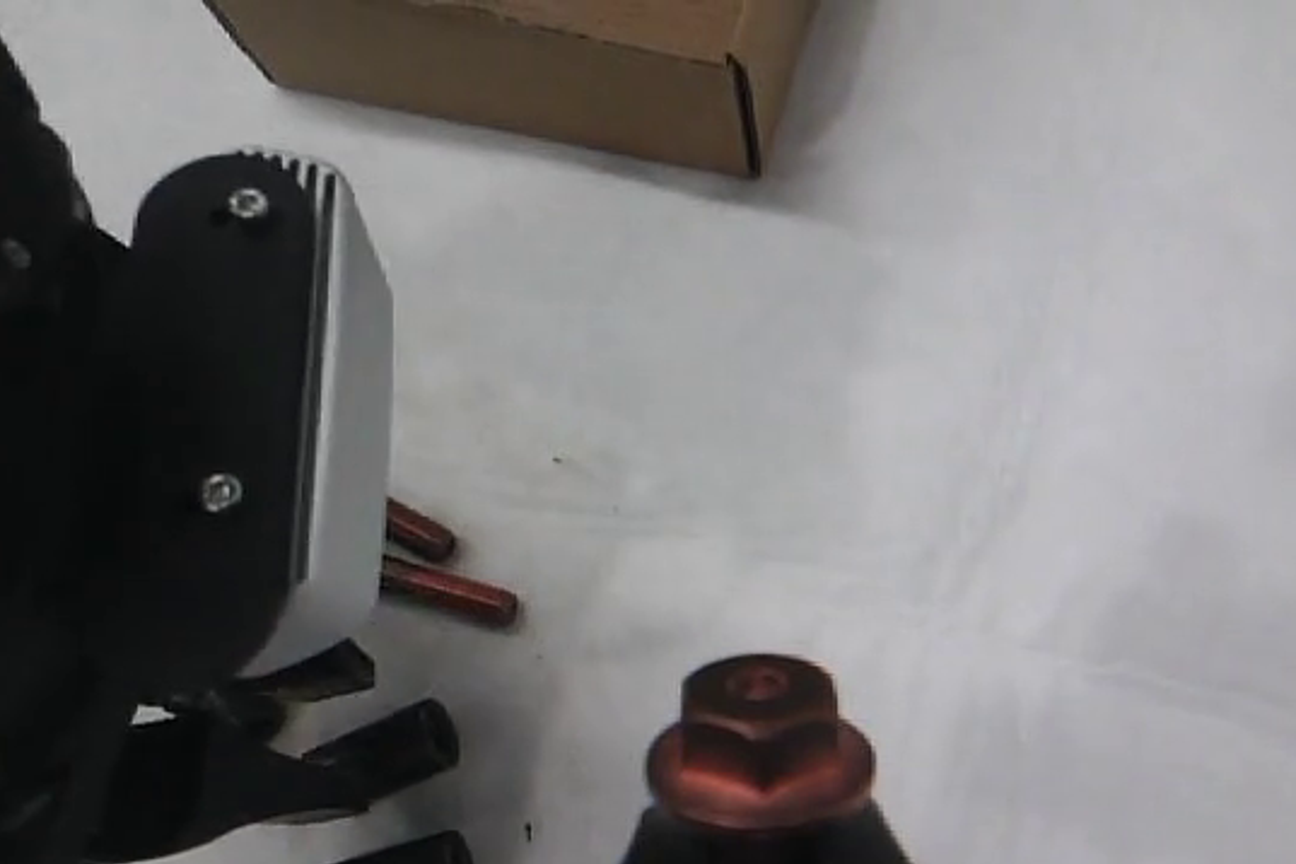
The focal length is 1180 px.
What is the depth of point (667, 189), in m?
0.316
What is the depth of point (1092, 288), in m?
0.297
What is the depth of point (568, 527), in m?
0.298
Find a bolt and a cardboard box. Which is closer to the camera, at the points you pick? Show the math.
Bolt: pixel (763, 737), depth ≈ 9.6 cm
Cardboard box: pixel (527, 59), depth ≈ 28.9 cm
Compare the depths: 9.6 < 28.9
Answer: bolt
